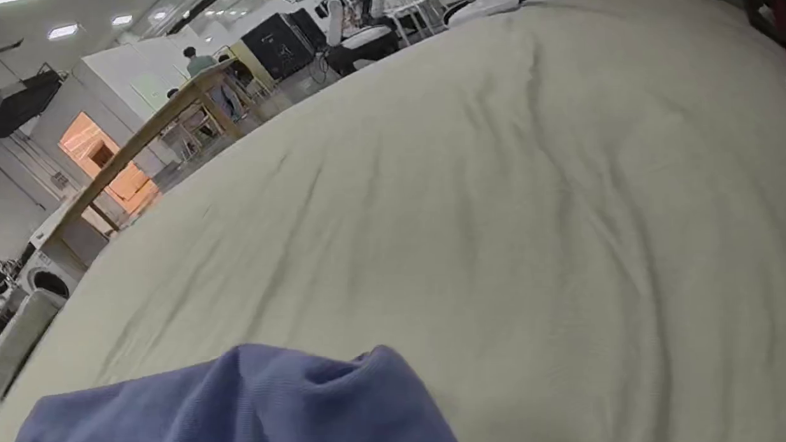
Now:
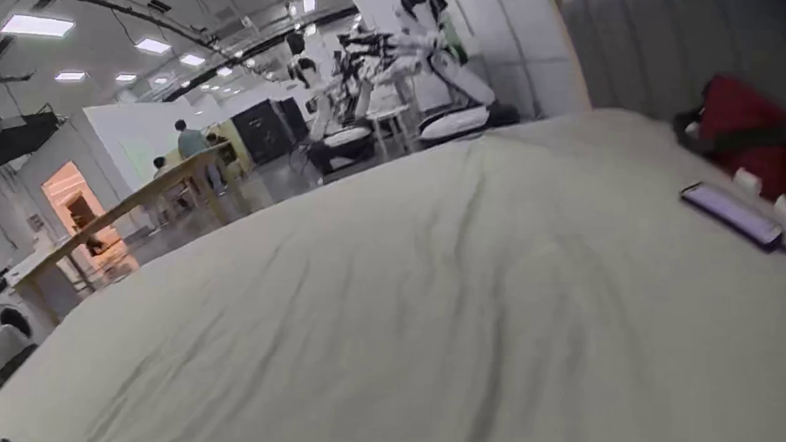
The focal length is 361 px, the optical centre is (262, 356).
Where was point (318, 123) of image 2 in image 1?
[333, 27]
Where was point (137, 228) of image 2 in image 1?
[163, 165]
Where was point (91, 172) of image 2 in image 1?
[105, 119]
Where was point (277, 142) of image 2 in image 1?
[294, 55]
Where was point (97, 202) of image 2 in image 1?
[117, 146]
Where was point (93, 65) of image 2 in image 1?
[83, 16]
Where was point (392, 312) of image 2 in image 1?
[448, 215]
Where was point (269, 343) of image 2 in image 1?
[265, 281]
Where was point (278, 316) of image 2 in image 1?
[280, 238]
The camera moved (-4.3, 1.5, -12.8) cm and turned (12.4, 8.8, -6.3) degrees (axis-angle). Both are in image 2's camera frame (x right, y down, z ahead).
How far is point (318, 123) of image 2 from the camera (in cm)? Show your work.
Match in image 1: (333, 27)
Lens distortion: too large to triangulate
Estimated depth ~ 316.9 cm
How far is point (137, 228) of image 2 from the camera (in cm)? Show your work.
Match in image 1: (163, 165)
Lens distortion: too large to triangulate
Estimated depth ~ 681.0 cm
